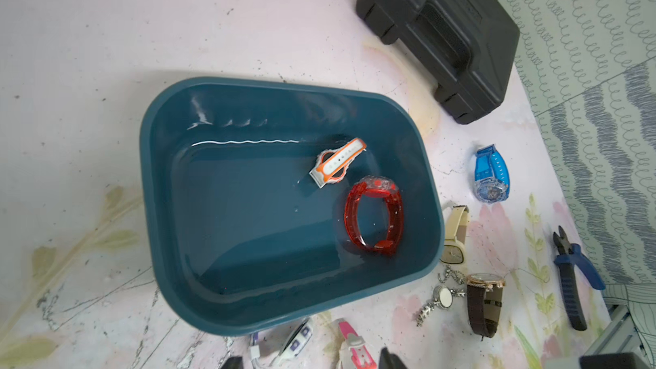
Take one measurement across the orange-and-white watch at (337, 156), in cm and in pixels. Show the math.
Physical span ≈ 5.5 cm
Endpoints: (317, 184), (351, 139)
Span in pixels = √((351 - 317)² + (184 - 139)²) = 56 px
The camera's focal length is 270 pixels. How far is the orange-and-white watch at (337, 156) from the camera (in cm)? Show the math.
Distance = focal length × physical span / span in pixels = 270 × 5.5 / 56 = 26.5 cm
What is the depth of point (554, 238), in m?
0.443
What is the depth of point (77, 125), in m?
0.206
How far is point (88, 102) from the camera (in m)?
0.212
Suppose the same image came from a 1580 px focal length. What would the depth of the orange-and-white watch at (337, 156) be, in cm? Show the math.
Distance = focal length × physical span / span in pixels = 1580 × 5.5 / 56 = 155.2 cm
